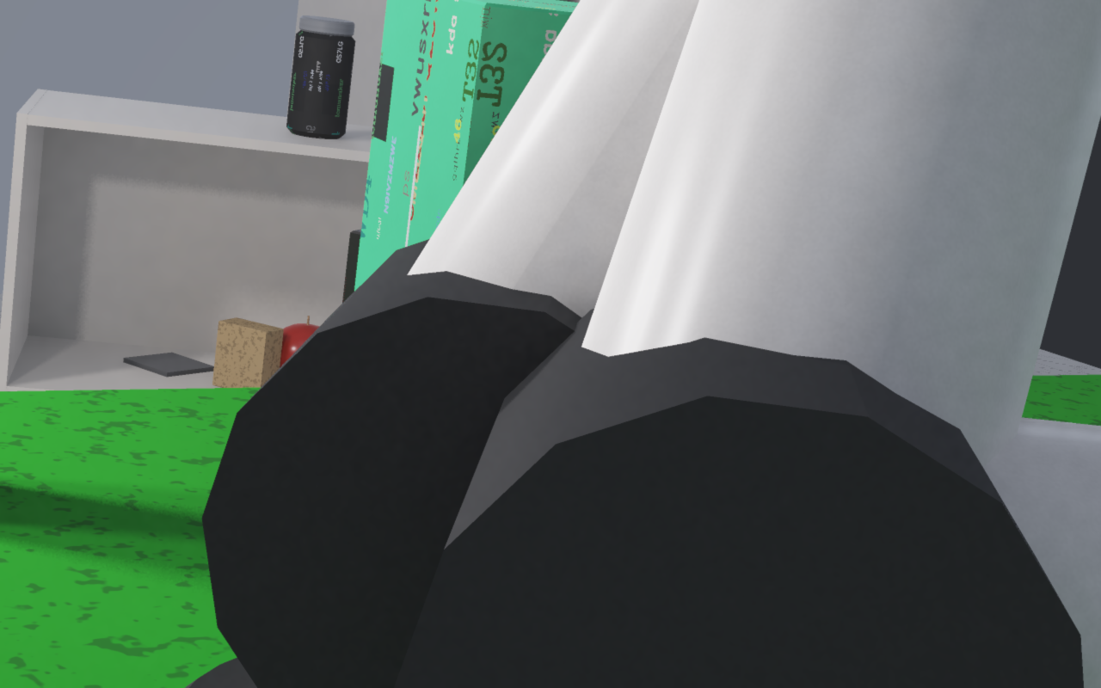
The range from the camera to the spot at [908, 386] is 32.5 centimeters.
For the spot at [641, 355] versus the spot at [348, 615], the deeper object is the spot at [348, 615].
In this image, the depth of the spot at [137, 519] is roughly 70.0 centimeters.
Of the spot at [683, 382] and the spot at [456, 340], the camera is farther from the spot at [456, 340].
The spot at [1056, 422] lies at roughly 36.7 centimeters from the camera.
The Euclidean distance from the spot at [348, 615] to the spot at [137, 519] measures 31.5 centimeters.
